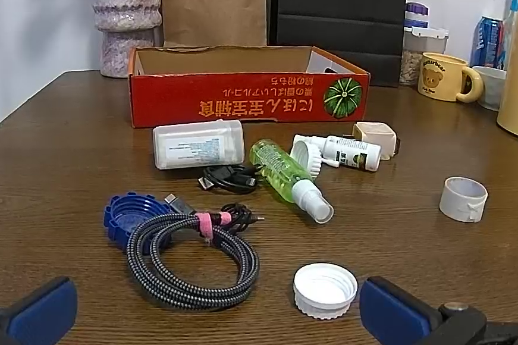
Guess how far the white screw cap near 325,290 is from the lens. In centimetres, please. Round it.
27 centimetres
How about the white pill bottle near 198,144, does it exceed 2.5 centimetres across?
yep
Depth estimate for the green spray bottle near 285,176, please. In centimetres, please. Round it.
40 centimetres
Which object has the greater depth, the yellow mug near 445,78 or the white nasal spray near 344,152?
the yellow mug
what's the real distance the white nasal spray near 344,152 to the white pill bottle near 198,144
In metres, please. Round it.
0.16 metres
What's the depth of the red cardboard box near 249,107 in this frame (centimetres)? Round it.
58 centimetres
